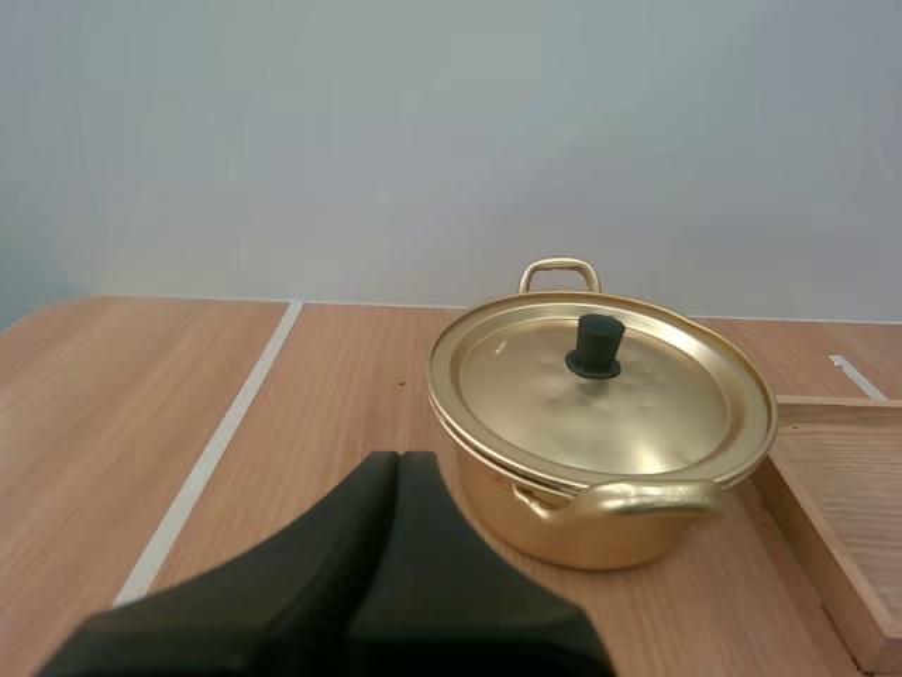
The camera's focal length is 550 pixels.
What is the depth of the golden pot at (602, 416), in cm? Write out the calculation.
Physical size ≈ 15.5 cm
Opposite edges: (435, 342), (719, 496)
Apparent size = √((719 - 435)² + (496 - 342)²) = 323 px
Depth = focal length · physical size / apparent size = 550 · 15.5 / 323 = 26.4 cm
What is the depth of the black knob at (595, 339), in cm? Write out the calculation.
Physical size ≈ 3.1 cm
Opposite edges: (591, 379), (598, 315)
Apparent size = √((598 - 591)² + (379 - 315)²) = 64 px
Depth = focal length · physical size / apparent size = 550 · 3.1 / 64 = 26.6 cm
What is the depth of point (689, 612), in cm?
24.4
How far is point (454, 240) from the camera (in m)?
0.454
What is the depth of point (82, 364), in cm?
39.5
